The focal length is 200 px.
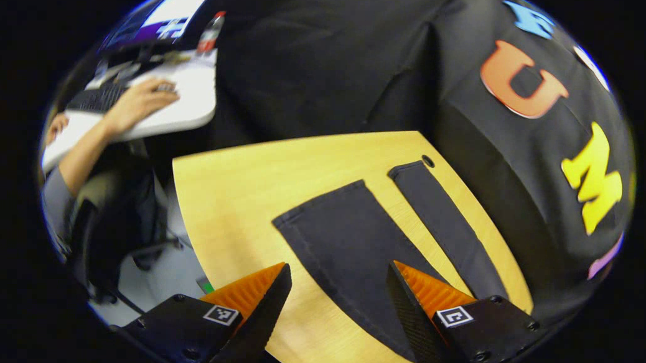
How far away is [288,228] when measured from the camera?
0.240 m

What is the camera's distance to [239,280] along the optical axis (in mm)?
107

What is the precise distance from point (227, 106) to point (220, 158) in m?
0.725

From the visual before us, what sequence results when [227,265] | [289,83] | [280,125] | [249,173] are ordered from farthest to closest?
[280,125]
[289,83]
[249,173]
[227,265]

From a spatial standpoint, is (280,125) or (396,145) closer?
(396,145)

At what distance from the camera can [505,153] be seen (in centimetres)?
40.8

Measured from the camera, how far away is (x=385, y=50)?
56.5cm

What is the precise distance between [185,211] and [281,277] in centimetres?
16.6

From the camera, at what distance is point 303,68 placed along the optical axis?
64.9 centimetres

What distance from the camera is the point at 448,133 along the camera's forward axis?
0.538 metres

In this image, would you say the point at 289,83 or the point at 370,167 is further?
the point at 289,83

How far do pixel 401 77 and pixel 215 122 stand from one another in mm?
855

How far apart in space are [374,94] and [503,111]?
0.501 metres

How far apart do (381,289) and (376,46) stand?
0.824 meters

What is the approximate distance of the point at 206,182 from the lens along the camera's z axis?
23.5 centimetres

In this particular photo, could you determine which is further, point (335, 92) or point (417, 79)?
point (335, 92)

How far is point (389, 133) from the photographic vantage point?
0.505 m

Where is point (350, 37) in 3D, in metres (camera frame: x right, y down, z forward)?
(0.078, -0.604, 0.545)

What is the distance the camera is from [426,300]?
77 millimetres

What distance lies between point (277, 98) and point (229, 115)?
0.900 feet

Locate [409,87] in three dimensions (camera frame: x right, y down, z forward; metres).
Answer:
(0.308, -0.402, 0.615)

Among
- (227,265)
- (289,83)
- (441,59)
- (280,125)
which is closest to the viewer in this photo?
(227,265)

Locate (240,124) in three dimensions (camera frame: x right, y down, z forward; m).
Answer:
(-0.424, -0.331, 0.916)
